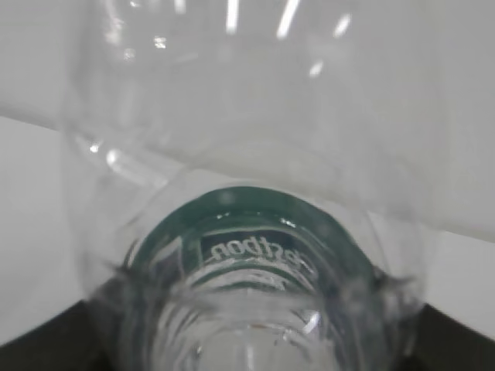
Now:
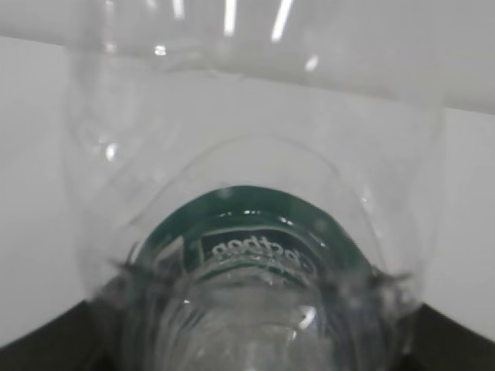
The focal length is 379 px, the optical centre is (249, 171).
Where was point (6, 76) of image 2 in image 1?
[44, 175]
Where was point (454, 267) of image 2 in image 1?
out of view
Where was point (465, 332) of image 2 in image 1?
on the gripper
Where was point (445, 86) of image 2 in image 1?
[391, 199]
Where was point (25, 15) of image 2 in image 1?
[55, 111]
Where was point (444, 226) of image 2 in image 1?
hidden
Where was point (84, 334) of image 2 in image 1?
on the gripper
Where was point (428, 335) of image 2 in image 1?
on the gripper
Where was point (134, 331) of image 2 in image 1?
on the gripper
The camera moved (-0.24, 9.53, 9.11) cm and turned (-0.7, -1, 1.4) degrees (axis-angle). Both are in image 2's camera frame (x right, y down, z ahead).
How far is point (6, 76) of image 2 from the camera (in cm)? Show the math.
Same point in image 1: (44, 175)
Lens distortion: small
Corrected for the turn = (44, 175) rotated by (0.7, 1, -1.4) degrees = (53, 175)
Parallax in y = 175 - 76 = 99 px
Pixels from centre = 175 - 171 = 4 px
Depth = (focal length · move down - pixels from centre · move ahead) / parallax = (379 · 9.53 - 4 · 9.11) / 99 = (3611.87 - 36.44) / 99 = 3575.43 / 99 = 36.1 cm
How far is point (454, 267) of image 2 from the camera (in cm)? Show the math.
Same point in image 1: out of view, so can't triangulate
Estimated depth ≈ 18.7 cm
